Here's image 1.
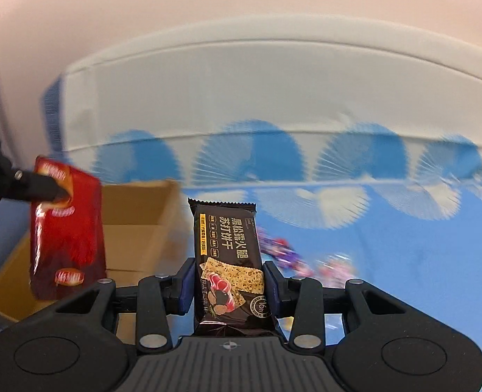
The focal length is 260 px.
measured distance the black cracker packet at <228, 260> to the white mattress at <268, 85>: 528 mm.
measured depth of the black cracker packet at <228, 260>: 127 mm.
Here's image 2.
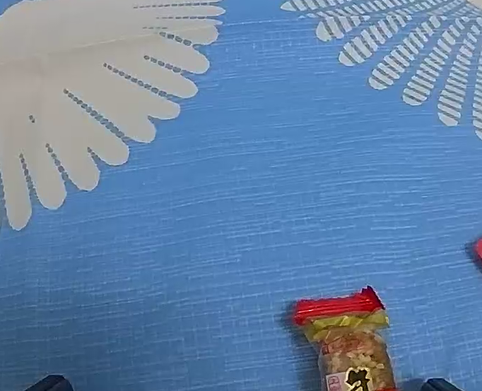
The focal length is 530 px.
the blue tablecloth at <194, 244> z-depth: 171 mm.
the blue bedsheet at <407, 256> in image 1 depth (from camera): 410 mm.
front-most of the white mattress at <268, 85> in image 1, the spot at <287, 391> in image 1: The spot at <287, 391> in image 1.
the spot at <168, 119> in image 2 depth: 203 mm.
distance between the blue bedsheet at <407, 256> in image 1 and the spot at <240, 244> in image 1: 426 mm.
